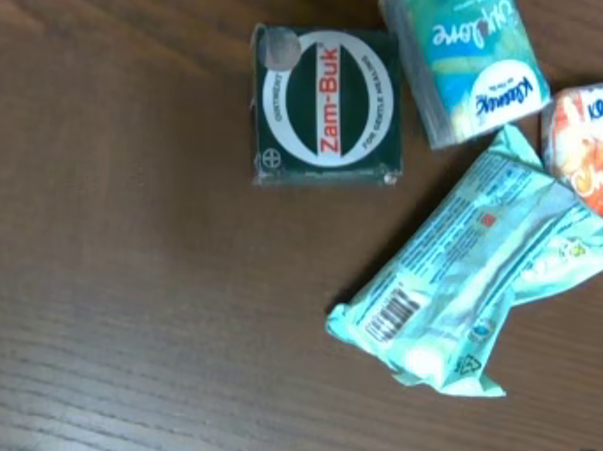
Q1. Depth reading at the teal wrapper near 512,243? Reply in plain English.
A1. The camera's distance to the teal wrapper near 512,243 comes out to 24.1 cm.

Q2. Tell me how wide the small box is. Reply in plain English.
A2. In reality, the small box is 6.2 cm wide.

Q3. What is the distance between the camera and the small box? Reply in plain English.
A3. Relative to the camera, the small box sits at a depth of 23.8 cm.

